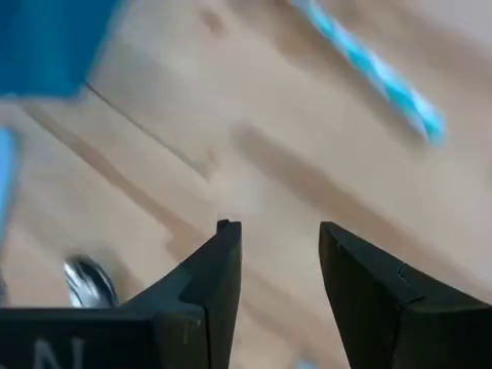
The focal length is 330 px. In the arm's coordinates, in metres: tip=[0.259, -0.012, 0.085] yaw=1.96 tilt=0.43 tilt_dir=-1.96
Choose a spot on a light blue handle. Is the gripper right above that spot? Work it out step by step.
Light blue handle: pixel (4, 141)
Where the gripper would land: (323, 206)
Error right in the image ≈ -0.242 m
Error up in the image ≈ 0.041 m
Image right, in the arm's axes = (cos(yaw), sin(yaw)) = (cos(1.96), sin(1.96)) = (-0.379, 0.925)
Image up, in the arm's axes = (-sin(yaw), cos(yaw)) = (-0.925, -0.379)
Move = error right × image right + error up × image up = -0.242 × (-0.379, 0.925) + 0.041 × (-0.925, -0.379) = (0.054, -0.239) m
Goal = tip + move = (0.259, -0.012) + (0.054, -0.239) = (0.313, -0.251) m
Distance to move = √(0.054² + (-0.239)²) = 0.245 m
Lined up (within 0.02 m)? 0.245 ≥ 0.02, so no
